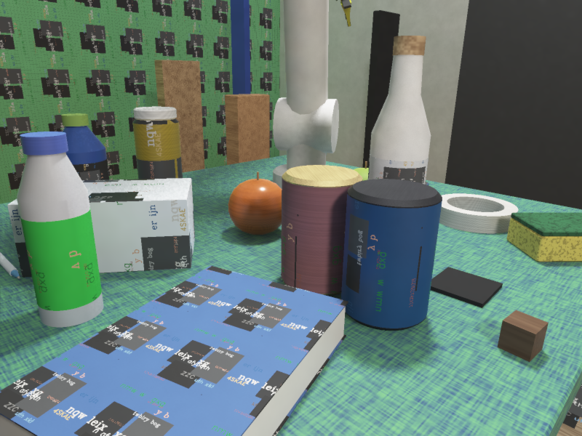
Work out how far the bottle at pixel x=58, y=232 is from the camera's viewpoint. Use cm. 32.4
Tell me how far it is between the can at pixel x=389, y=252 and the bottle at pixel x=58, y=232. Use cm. 24.8
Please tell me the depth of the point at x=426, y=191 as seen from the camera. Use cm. 33.8
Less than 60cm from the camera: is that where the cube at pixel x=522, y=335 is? yes
